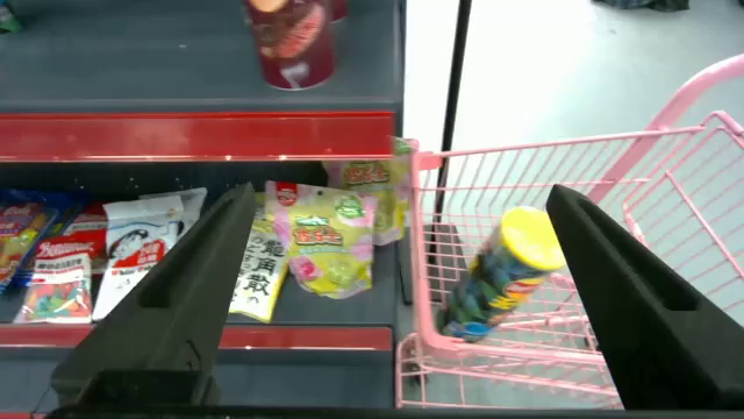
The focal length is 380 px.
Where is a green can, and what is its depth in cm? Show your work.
Location: (501, 277)
Opposite edges: (477, 254), (520, 303)
Size in the image = √((520 − 477)² + (303 − 254)²) = 65 px
Real size ≈ 6.6 cm
Distance = focal length × real size / size in the image = 380 × 6.6 / 65 = 38.6 cm
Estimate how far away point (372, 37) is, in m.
0.38
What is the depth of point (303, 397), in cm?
92.7
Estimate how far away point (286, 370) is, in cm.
96.4
